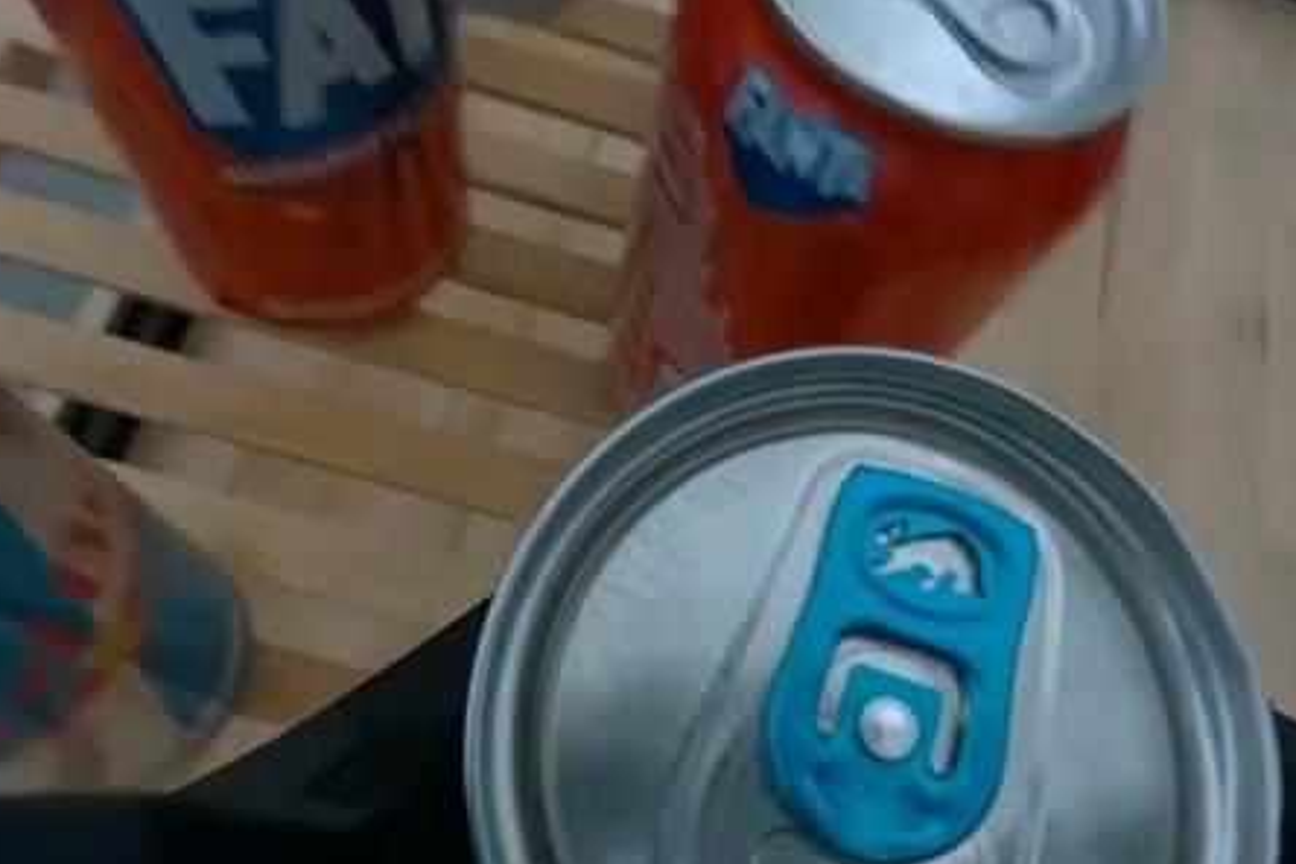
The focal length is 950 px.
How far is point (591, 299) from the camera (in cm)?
22.7
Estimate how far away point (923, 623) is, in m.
0.06
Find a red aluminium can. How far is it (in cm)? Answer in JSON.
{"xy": [906, 86], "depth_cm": 10.5}
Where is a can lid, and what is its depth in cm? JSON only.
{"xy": [996, 36], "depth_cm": 10.9}
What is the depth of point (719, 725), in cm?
6.2
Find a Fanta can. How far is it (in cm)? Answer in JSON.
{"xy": [264, 51], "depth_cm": 13.2}
